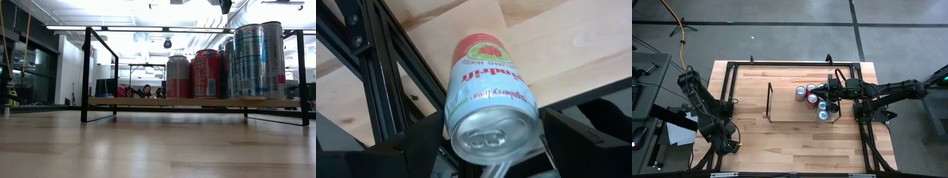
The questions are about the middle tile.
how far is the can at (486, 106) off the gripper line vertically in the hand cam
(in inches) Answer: Estimate: 0.6 inches up.
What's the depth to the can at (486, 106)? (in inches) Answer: That's 3.5 inches.
